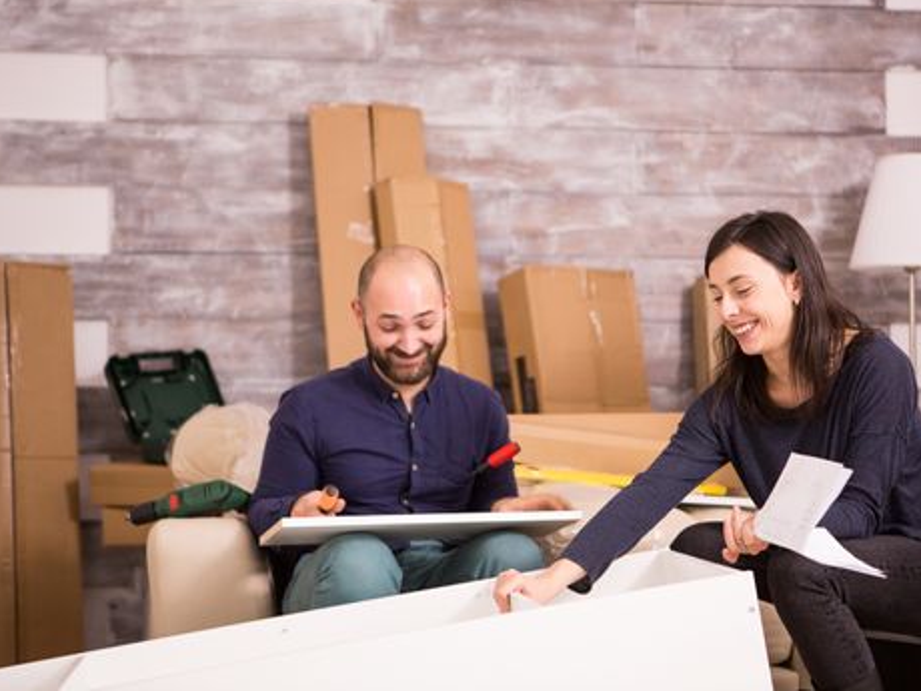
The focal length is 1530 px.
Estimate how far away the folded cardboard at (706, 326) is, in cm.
402.7
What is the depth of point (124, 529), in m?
3.637
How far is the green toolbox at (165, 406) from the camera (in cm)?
377.5
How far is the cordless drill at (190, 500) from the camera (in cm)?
266.2
